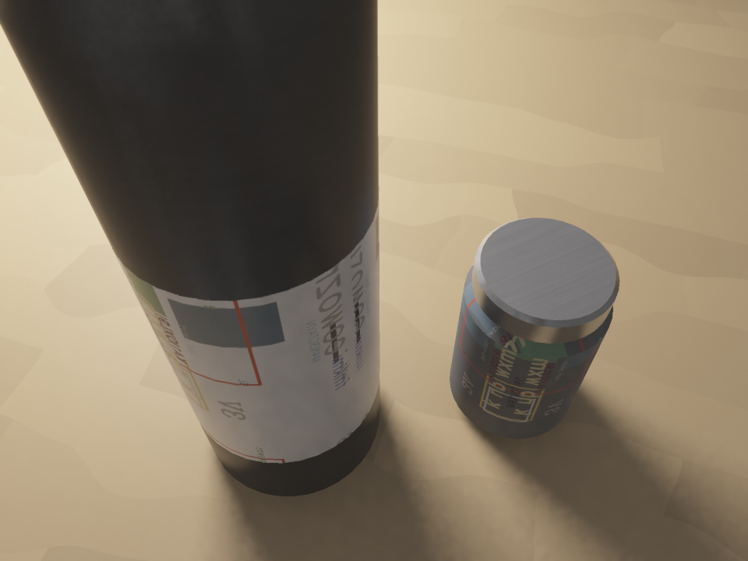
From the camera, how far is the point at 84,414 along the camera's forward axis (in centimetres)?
32.7

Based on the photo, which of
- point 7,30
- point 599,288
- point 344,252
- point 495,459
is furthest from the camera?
point 495,459

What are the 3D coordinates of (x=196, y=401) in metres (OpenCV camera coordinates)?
(-0.069, 0.047, 0.245)

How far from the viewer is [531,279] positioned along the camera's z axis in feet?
0.826

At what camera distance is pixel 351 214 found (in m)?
0.178

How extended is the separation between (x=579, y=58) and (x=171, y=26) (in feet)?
1.581

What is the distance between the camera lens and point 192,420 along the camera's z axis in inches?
12.79

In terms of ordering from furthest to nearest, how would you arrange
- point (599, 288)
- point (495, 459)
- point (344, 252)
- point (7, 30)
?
point (495, 459)
point (599, 288)
point (344, 252)
point (7, 30)

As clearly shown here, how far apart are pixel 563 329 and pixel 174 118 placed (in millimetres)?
167

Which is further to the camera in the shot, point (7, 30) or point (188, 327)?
point (188, 327)

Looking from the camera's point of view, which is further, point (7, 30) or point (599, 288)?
point (599, 288)

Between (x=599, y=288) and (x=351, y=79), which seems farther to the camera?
(x=599, y=288)

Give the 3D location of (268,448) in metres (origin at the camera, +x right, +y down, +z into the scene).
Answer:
(-0.043, 0.068, 0.257)

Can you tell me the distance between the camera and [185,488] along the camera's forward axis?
303 mm

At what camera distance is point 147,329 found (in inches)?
14.19

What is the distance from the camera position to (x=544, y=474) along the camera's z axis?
1.002 feet

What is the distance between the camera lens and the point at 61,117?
0.460ft

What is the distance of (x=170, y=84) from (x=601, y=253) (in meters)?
0.193

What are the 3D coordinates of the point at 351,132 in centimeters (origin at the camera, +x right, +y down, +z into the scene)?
(-0.6, -3.7, 15.8)

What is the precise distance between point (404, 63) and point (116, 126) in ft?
1.400

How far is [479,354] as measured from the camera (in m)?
0.273

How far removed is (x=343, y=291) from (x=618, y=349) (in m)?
0.212

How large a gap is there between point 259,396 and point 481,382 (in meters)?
0.109
